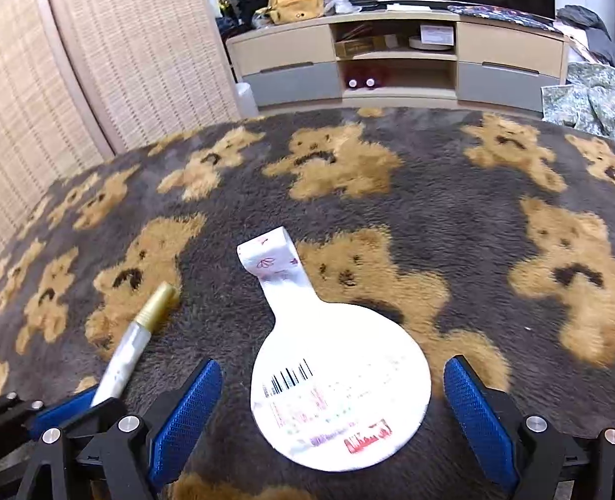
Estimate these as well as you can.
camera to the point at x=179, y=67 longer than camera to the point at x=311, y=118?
yes
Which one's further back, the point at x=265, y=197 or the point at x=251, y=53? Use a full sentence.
Between the point at x=251, y=53 and the point at x=265, y=197, the one that lies farther from the camera is the point at x=251, y=53.
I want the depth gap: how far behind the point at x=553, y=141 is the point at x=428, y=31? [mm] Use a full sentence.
The depth of the point at x=428, y=31 exceeds that of the point at x=553, y=141 by 728 millimeters.
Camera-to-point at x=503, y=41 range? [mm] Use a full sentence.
The distance between the lens and the point at x=503, y=41 is 813 millimeters.
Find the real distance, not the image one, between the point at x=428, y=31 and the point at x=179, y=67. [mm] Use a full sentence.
Going straight from the point at x=428, y=31 to the point at x=179, y=67 covers 945 millimeters.
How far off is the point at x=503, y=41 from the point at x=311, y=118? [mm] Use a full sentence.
A string stretched from the point at x=311, y=118 to the point at x=503, y=41 would measure 1120 millimeters.
